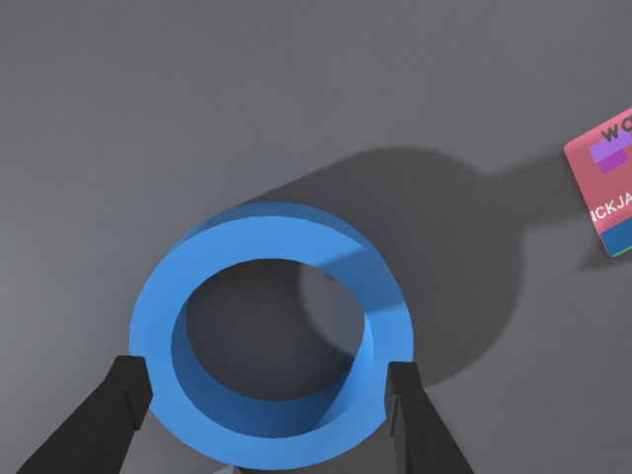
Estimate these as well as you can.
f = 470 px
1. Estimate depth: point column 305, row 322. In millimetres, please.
201 mm
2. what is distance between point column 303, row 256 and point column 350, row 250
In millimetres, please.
17 mm
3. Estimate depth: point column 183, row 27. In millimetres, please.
167 mm
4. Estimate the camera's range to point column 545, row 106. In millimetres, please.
179 mm
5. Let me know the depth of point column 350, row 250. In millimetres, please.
167 mm
